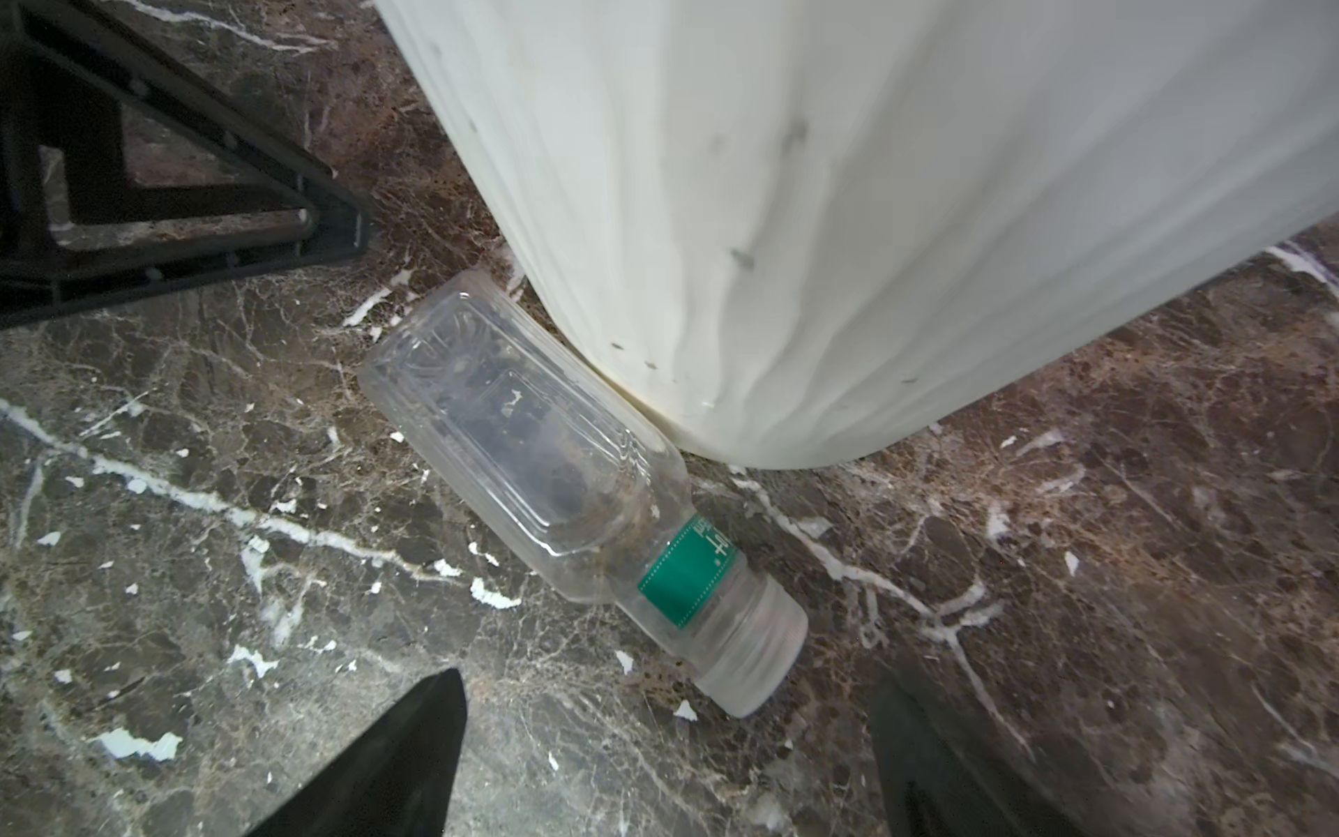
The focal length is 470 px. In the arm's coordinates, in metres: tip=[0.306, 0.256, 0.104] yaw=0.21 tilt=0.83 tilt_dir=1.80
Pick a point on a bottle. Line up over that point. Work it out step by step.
Bottle: pixel (555, 460)
Spot straight below the gripper: (664, 665)
Offset right in the image ≈ -0.033 m
Offset up in the image ≈ 0.057 m
Image right, in the arm's axes = (cos(yaw), sin(yaw)) = (cos(0.21), sin(0.21)) = (0.978, 0.208)
Image up, in the arm's axes = (-sin(yaw), cos(yaw)) = (-0.208, 0.978)
Move = offset right × image right + offset up × image up = -0.033 × (0.978, 0.208) + 0.057 × (-0.208, 0.978) = (-0.044, 0.049) m
Goal = tip + move = (0.306, 0.256) + (-0.044, 0.049) = (0.262, 0.305) m
Distance to move = √((-0.044)² + 0.049²) = 0.066 m
Lined up already (within 0.02 m)? 0.066 ≥ 0.02, so no
